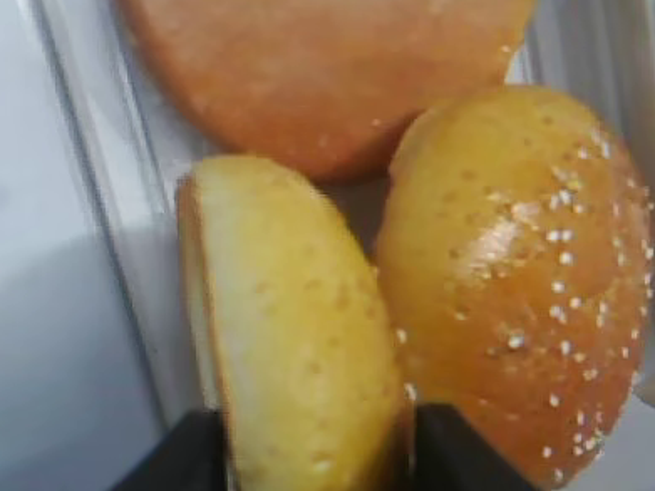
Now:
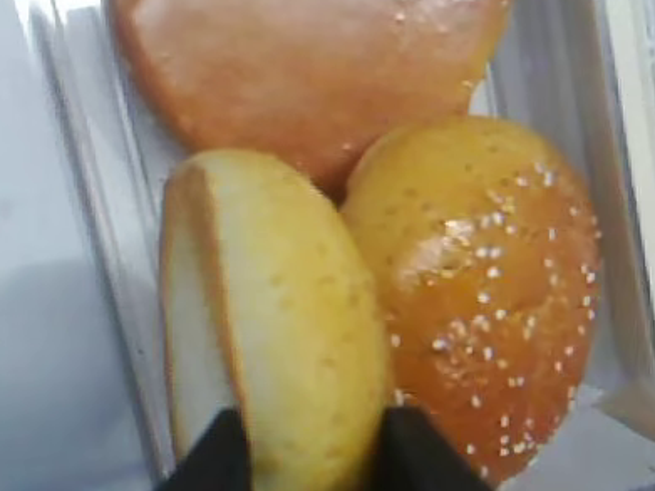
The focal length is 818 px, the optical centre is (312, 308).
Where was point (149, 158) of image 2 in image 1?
[157, 139]
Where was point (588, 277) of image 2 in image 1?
[647, 253]
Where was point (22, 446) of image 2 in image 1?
[30, 458]
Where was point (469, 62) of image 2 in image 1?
[508, 25]
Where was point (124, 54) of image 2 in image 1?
[128, 24]
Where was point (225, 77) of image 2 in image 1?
[241, 48]
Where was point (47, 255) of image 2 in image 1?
[49, 250]
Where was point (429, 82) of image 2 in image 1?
[464, 48]
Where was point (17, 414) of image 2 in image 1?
[23, 424]
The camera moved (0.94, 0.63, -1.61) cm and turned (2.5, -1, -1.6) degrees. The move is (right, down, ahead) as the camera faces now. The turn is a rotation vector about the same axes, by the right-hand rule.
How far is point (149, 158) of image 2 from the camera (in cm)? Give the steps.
In image 1: (157, 139)
Lens distortion: small
With the camera's turn undone = (157, 139) rotated by (-2.5, 1, 1.6) degrees = (177, 172)
Shift in x = 177 − 149 = 28 px
Pixels from centre = 177 − 312 = -135 px
Depth = (focal length × move right − pixels from centre × move ahead) / shift = (818 × 0.94 − (-135) × (-1.61)) / 28 = (768.92 − 217.35) / 28 = 551.57 / 28 = 19.7 cm
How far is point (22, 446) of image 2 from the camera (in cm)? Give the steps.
In image 1: (30, 458)
Lens distortion: small
With the camera's turn undone = (30, 458) rotated by (-2.5, 1, 1.6) degrees = (39, 486)
Shift in y = 486 − 446 = 40 px
Pixels from centre = 486 − 308 = 178 px
Depth = (focal length × move down − pixels from centre × move ahead) / shift = (818 × 0.63 − 178 × (-1.61)) / 40 = (515.34 − (-286.58)) / 40 = 801.92 / 40 = 20.0 cm
